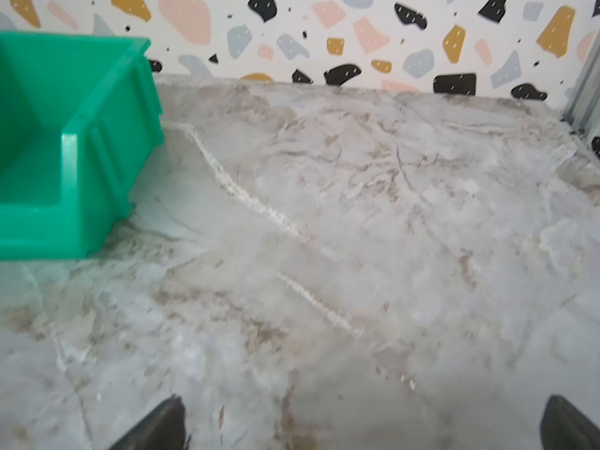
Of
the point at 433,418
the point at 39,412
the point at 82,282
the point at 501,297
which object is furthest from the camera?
the point at 82,282

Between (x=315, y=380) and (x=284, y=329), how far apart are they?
0.035 m

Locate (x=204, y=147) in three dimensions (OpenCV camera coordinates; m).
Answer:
(-0.085, -0.068, 0.357)

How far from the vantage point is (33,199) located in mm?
308

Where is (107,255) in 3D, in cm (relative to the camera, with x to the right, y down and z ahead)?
(-12.5, 1.8, 27.0)

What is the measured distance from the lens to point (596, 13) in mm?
372

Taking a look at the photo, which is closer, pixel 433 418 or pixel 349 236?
pixel 433 418

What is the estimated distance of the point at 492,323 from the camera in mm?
214

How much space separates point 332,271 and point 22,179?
0.833 ft

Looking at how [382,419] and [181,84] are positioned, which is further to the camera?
[181,84]

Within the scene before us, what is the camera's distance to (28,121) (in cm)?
35.9

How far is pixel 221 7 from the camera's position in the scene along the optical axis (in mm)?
438

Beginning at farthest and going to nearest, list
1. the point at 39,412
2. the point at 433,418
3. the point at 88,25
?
the point at 88,25 > the point at 39,412 > the point at 433,418

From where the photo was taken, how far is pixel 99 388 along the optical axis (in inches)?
8.19

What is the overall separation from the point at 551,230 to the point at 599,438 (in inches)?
9.68

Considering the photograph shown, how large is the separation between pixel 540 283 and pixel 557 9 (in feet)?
1.143

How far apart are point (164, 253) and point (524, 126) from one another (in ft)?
1.254

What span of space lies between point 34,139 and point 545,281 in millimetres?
434

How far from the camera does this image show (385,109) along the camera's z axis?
15.92 inches

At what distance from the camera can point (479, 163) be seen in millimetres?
329

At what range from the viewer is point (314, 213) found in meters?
0.291

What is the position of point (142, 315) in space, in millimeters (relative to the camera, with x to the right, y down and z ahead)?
(-89, 49, 236)
